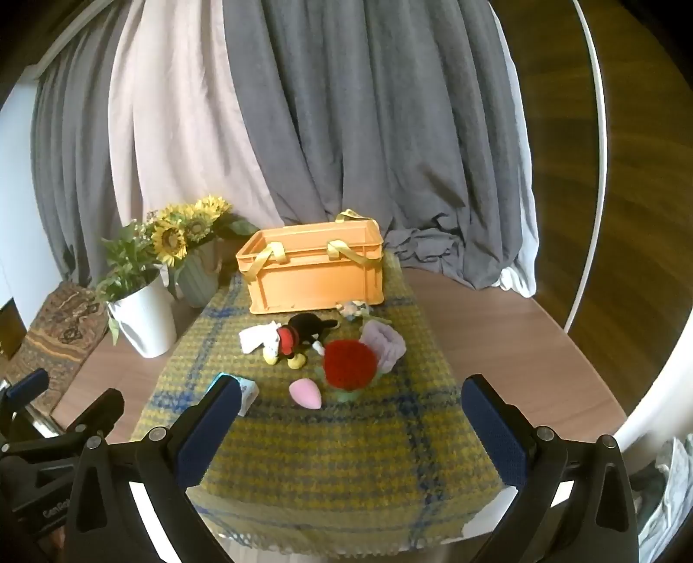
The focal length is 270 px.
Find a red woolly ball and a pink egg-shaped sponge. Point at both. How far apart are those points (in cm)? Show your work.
Red woolly ball: at (350, 363), depth ≈ 35.1 cm
Pink egg-shaped sponge: at (306, 393), depth ≈ 34.1 cm
Difference across the image ≈ 7.1 cm
Depth difference = 35.1 - 34.1 = 1.0 cm
Straight-line distance = sqrt(difference across the image^2 + depth difference^2) = sqrt(7.1^2 + 1.0^2) = 7.2 cm
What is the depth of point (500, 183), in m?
0.48
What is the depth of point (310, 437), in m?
0.31
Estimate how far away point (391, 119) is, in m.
0.56
